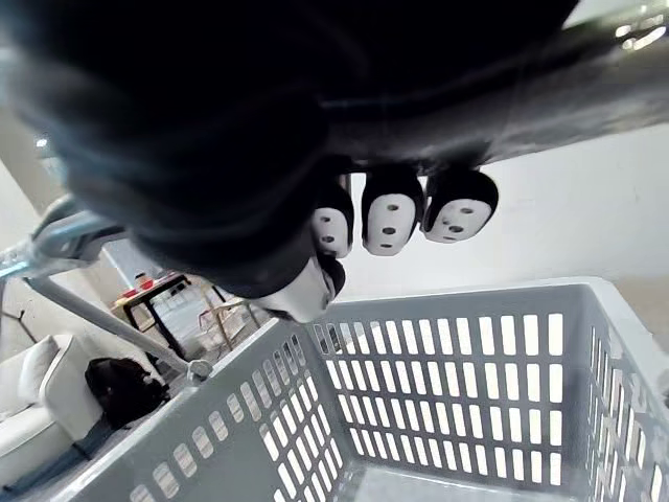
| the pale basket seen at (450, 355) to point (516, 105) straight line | 230 mm. |
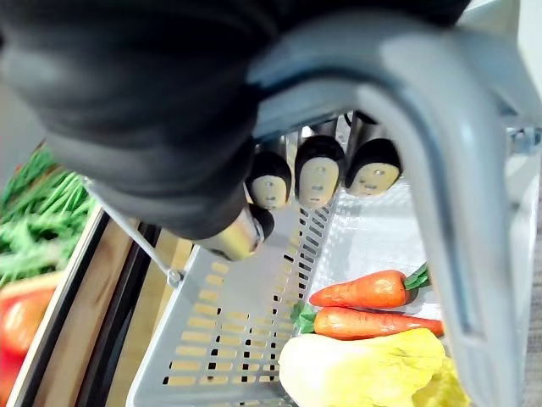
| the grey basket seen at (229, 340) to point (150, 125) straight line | 275 mm. |
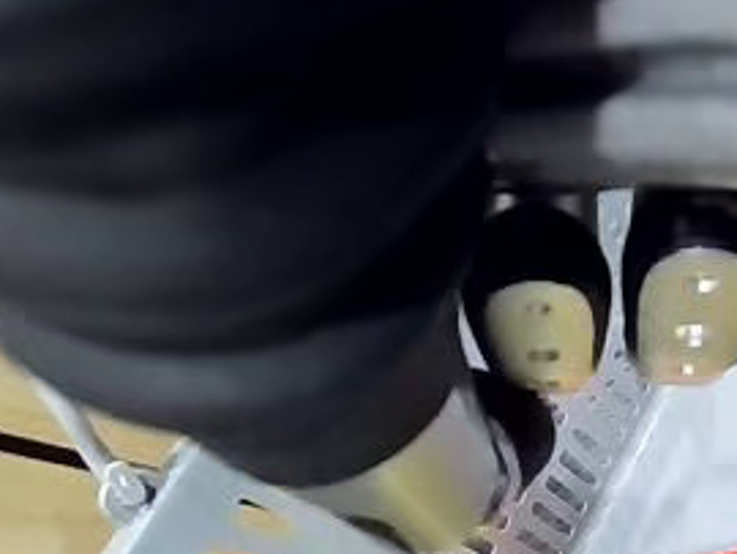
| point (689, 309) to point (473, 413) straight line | 27 mm. |
